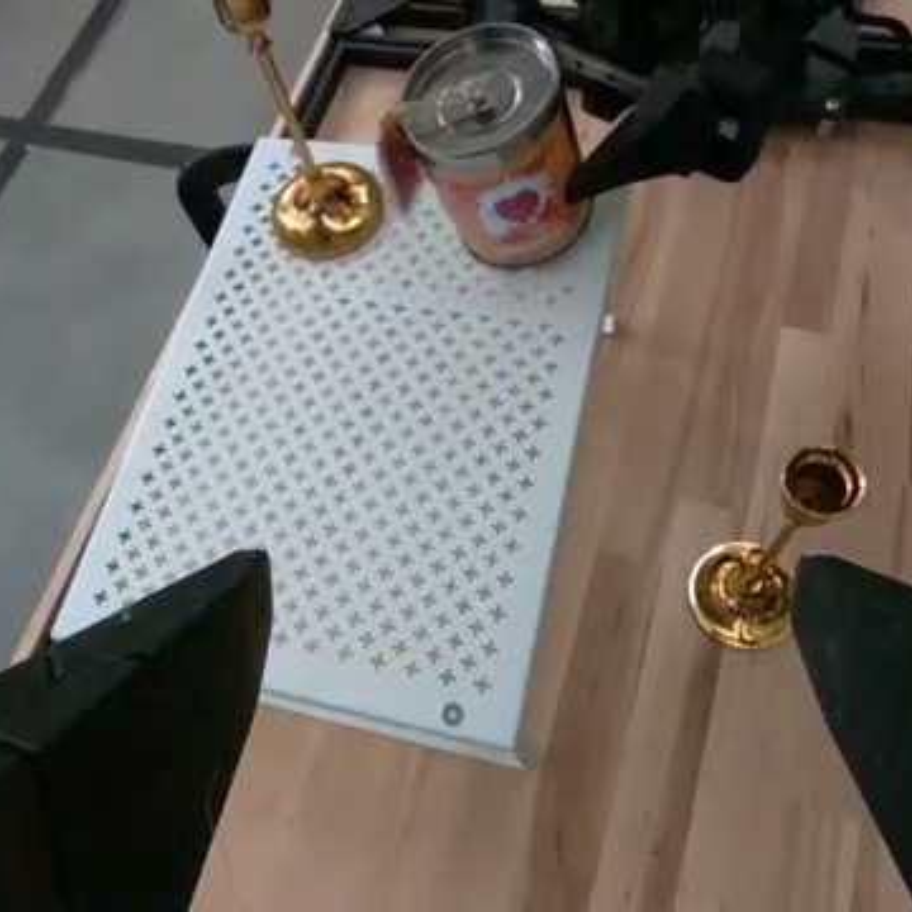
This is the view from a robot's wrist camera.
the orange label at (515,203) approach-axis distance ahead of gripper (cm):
31.2
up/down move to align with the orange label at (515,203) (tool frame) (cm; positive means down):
-3.8
